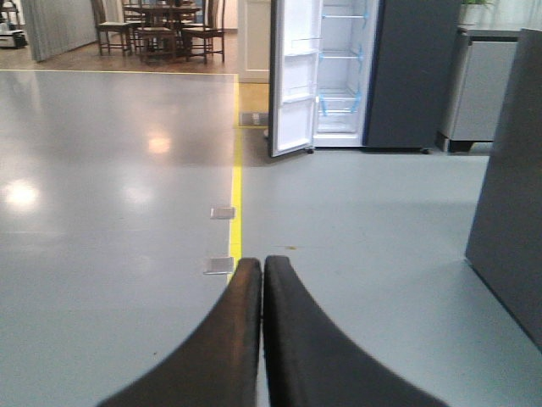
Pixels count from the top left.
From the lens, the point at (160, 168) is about 2.57 m away.
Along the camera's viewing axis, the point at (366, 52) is 2.73 m out.
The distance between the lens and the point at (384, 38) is 2.58 m.
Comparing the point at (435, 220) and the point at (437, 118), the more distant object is the point at (437, 118).
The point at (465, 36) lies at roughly 2.65 m from the camera.
